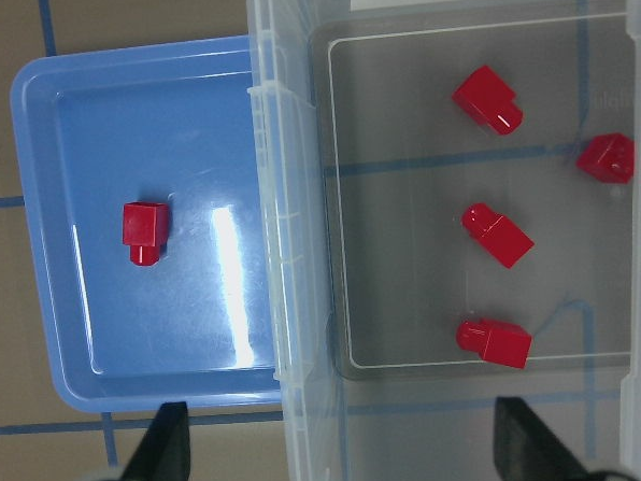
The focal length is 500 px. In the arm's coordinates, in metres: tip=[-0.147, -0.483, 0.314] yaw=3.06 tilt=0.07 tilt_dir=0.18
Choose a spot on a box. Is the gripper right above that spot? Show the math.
Box: at (372, 161)
Spot straight below the gripper: (337, 250)
Gap right in the picture ≈ 0.032 m
Gap up in the picture ≈ 0.083 m
Picture right, in the arm's axes = (cos(yaw), sin(yaw)) = (cos(3.06), sin(3.06)) = (-0.997, 0.082)
Picture up, in the arm's axes = (-sin(yaw), cos(yaw)) = (-0.082, -0.997)
Move = gap right · picture right + gap up · picture up = 0.032 · (-0.997, 0.082) + 0.083 · (-0.082, -0.997) = (-0.039, -0.080) m
Target = tip + move = (-0.147, -0.483) + (-0.039, -0.080) = (-0.186, -0.563) m
Length of the move = √((-0.039)² + (-0.080)²) = 0.089 m
Lined up (within 0.02 m)? 0.089 ≥ 0.02, so no
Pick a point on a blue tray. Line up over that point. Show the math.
Blue tray: at (118, 127)
Spot straight below the gripper: (337, 250)
Gap right in the picture ≈ -0.207 m
Gap up in the picture ≈ 0.117 m
Picture right, in the arm's axes = (cos(yaw), sin(yaw)) = (cos(3.06), sin(3.06)) = (-0.997, 0.082)
Picture up, in the arm's axes = (-sin(yaw), cos(yaw)) = (-0.082, -0.997)
Move = gap right · picture right + gap up · picture up = -0.207 · (-0.997, 0.082) + 0.117 · (-0.082, -0.997) = (0.197, -0.134) m
Target = tip + move = (-0.147, -0.483) + (0.197, -0.134) = (0.050, -0.617) m
Length of the move = √(0.197² + (-0.134)²) = 0.238 m
Lined up to begin with (within 0.02 m)? 0.238 ≥ 0.02, so no
